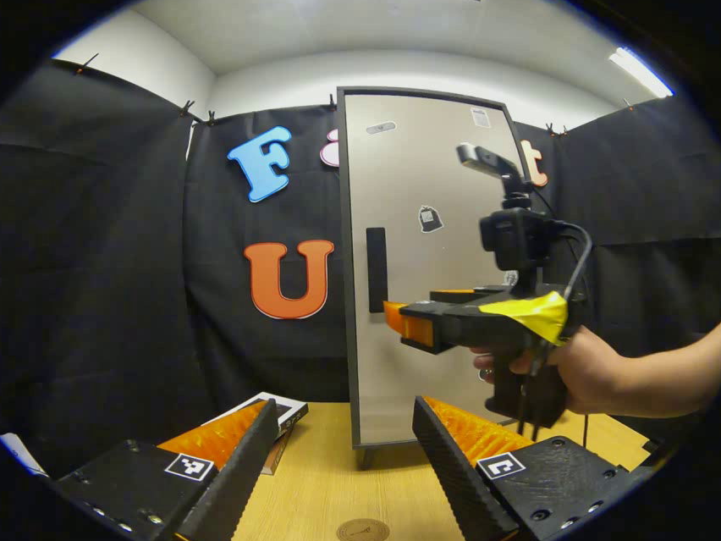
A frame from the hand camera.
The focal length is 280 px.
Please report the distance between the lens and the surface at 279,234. about 0.878 m
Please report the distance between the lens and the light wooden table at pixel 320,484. about 0.406 m
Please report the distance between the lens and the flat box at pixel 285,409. about 0.594 m
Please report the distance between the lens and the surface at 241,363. about 0.844 m
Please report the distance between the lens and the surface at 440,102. about 0.434 m
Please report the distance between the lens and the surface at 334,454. about 0.530 m
